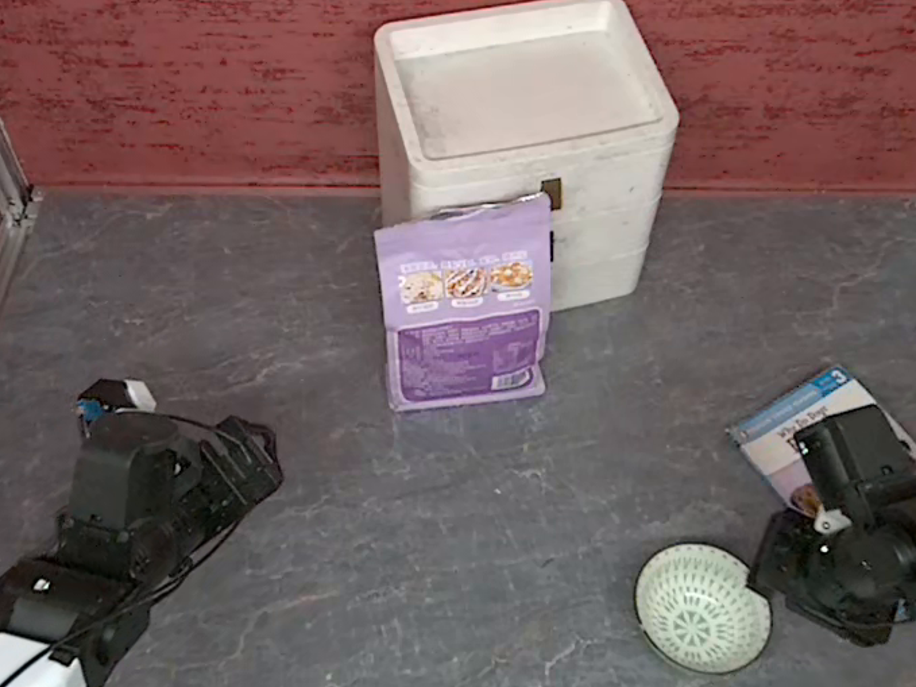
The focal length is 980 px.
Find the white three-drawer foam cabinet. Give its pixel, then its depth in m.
(575, 104), 0.989 m
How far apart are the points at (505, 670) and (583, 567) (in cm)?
12.5
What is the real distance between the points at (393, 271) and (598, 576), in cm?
34.7
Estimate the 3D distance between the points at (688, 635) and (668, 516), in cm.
12.0
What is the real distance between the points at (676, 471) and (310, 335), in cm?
42.2
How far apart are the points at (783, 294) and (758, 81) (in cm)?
25.0
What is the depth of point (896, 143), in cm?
121.0
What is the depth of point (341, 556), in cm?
93.0
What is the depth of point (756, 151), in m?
1.223
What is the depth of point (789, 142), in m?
1.203
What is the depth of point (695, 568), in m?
0.887
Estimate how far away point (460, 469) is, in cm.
99.3
